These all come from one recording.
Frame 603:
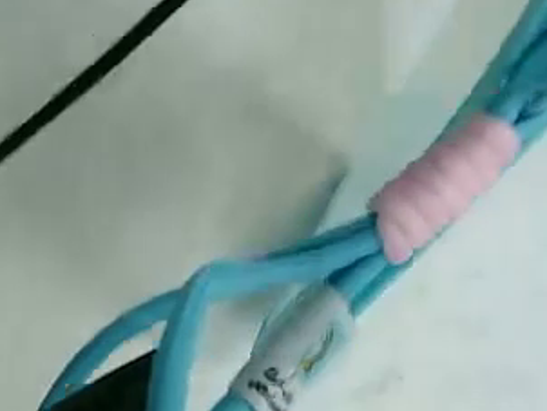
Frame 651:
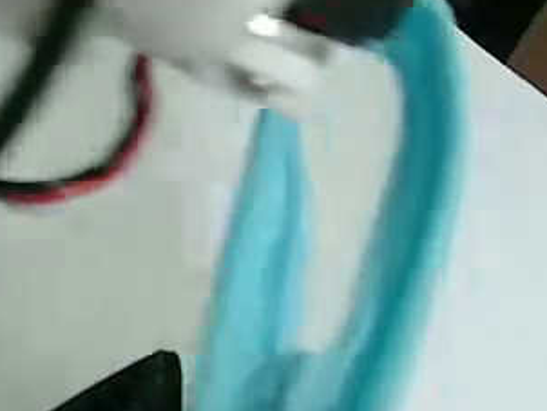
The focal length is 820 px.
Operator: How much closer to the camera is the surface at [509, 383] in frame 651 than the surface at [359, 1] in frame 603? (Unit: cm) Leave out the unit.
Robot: 5.6
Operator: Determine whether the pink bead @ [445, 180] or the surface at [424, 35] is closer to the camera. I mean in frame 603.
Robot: pink bead @ [445, 180]
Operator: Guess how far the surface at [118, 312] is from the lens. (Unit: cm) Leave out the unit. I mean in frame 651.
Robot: 35.2
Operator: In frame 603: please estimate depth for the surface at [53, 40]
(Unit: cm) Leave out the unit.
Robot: 37.5
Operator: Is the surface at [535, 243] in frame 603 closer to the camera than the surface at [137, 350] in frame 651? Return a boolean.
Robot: false
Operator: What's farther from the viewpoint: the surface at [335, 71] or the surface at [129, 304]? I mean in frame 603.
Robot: surface at [335, 71]
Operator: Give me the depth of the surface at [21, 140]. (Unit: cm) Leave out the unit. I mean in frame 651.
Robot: 39.4
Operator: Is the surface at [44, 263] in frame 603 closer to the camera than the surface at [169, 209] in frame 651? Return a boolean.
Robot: true
